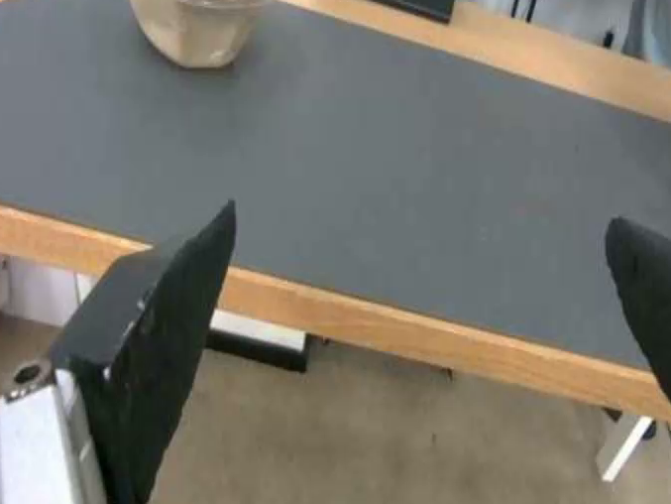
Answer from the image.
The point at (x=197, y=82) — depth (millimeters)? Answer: Around 397 millimeters.
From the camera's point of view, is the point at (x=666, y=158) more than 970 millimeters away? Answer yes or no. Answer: No.
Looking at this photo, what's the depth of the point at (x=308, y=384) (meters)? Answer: Around 1.340 meters.
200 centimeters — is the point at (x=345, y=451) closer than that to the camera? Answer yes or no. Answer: Yes.
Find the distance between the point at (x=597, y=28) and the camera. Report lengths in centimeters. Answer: Around 277.9 centimeters.
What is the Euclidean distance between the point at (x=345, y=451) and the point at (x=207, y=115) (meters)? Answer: Around 0.984 meters.
